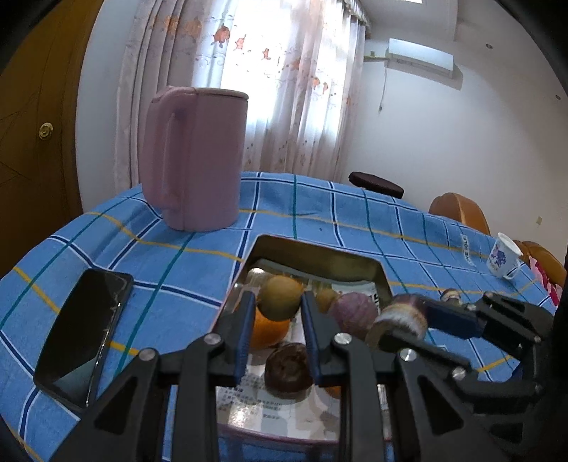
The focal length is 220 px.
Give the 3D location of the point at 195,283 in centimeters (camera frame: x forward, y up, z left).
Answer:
(22.0, -4.3, 8.8)

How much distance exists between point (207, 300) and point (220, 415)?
0.115m

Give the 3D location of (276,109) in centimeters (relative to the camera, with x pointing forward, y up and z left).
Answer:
(121.0, 85.8, 0.7)

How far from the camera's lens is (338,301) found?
0.172 meters

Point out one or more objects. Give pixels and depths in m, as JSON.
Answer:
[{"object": "bench", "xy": [377, 184], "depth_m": 1.915}, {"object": "yellow-green fruit", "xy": [280, 297], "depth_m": 0.112}, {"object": "dark round fruit", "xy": [288, 370], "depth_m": 0.133}]

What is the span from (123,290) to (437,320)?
0.269 metres

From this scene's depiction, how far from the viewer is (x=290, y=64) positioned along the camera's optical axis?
3.408 ft

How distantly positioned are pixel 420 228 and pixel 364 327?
38.5 cm

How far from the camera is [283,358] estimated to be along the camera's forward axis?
13.8 centimetres

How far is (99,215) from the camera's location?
0.244m

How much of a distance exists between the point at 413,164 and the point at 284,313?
8.782 feet

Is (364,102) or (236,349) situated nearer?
(236,349)

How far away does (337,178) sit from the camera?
7.930 ft

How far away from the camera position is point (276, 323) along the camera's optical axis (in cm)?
16.1

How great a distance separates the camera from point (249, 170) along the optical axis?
1247mm

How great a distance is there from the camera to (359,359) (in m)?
0.065

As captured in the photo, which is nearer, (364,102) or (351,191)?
(351,191)

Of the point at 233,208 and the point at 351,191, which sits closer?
the point at 233,208
